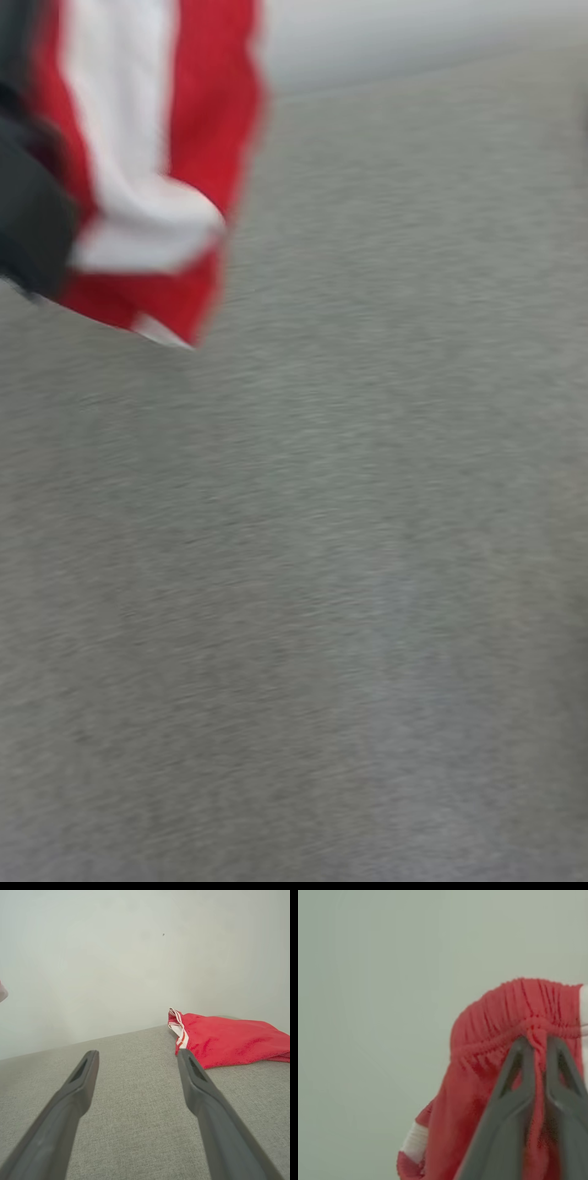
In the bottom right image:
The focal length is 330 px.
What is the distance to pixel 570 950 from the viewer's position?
1.589 feet

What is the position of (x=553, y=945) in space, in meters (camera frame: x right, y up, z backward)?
(0.167, 0.137, -0.476)

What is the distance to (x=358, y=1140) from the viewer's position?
1.471 feet

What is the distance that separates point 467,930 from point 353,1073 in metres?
0.239

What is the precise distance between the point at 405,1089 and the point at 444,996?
0.138 meters

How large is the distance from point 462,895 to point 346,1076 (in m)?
0.275

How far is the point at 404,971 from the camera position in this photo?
1.461 ft

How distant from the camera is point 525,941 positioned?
466mm

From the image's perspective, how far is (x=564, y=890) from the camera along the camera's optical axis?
468mm

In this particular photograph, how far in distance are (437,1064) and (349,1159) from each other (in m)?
0.161

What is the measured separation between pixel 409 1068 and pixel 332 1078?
0.094m

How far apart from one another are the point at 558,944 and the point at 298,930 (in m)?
0.337

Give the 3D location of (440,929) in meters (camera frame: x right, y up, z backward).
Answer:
(-0.001, 0.142, -0.455)

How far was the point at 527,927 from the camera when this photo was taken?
1.521 feet

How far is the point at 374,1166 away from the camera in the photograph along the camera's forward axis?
462 millimetres

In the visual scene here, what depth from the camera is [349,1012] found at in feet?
1.396

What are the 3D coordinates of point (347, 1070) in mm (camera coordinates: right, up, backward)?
(-111, -43, -433)

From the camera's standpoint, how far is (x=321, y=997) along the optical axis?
411 mm
